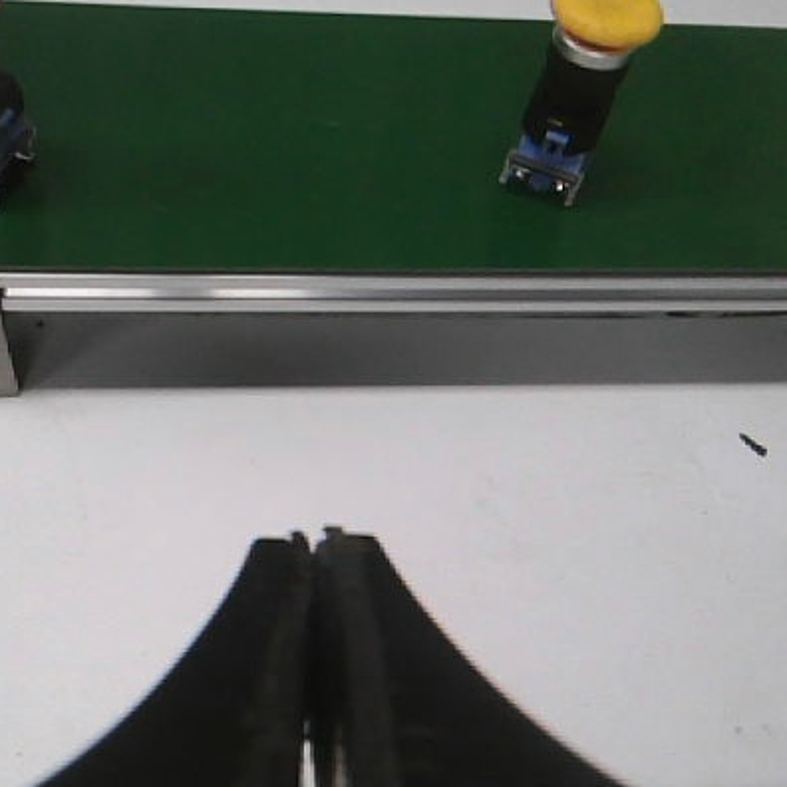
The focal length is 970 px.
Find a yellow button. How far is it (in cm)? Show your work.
Pixel: (603, 8)
Edge pixels: (554, 5), (663, 15)
Size in pixels = sqrt((663 - 554)^2 + (15 - 5)^2) = 109 px
Real size ≈ 3.5 cm
Distance from the camera = focal length * real size / size in pixels = 970 * 3.5 / 109 = 31.1 cm
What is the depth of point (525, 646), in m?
0.345
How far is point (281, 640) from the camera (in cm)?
9.2
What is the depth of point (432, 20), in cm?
43.6
